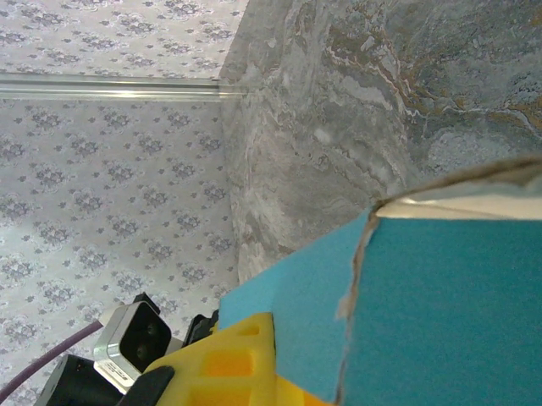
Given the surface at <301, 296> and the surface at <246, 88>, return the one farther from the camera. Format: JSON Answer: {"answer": "surface at <246, 88>"}
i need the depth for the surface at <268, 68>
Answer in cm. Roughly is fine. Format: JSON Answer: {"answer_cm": 45}
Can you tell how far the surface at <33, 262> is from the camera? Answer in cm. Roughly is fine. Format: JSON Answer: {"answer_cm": 63}
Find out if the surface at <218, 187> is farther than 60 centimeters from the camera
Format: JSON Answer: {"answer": true}
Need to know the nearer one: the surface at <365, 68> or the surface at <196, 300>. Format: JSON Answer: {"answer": "surface at <365, 68>"}
